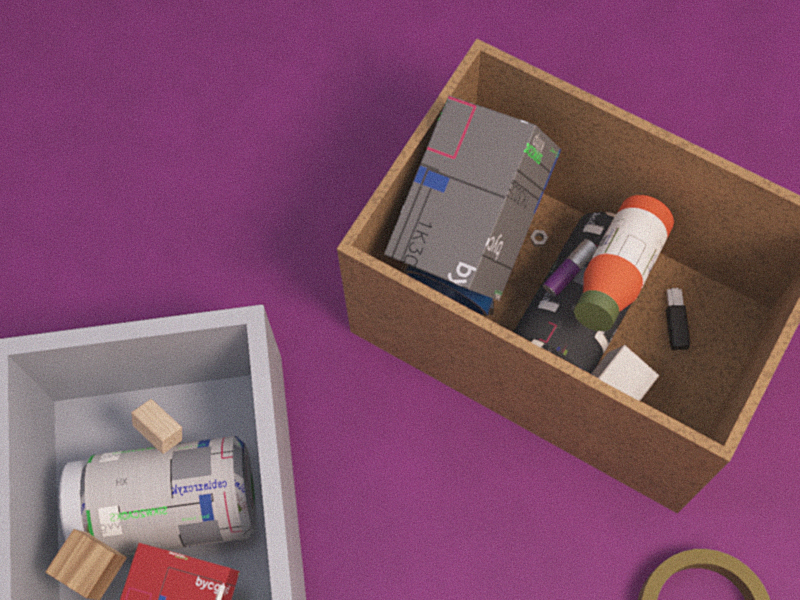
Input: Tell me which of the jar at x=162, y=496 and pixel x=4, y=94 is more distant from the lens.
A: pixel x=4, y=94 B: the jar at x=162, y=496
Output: A
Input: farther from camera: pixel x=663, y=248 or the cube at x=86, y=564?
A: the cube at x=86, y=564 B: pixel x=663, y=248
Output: B
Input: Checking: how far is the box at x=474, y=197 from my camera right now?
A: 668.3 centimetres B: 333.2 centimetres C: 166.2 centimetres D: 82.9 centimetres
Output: D
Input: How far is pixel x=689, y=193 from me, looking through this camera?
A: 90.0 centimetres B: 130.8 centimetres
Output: A
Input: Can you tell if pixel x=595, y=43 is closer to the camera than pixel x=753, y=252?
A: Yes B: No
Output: B
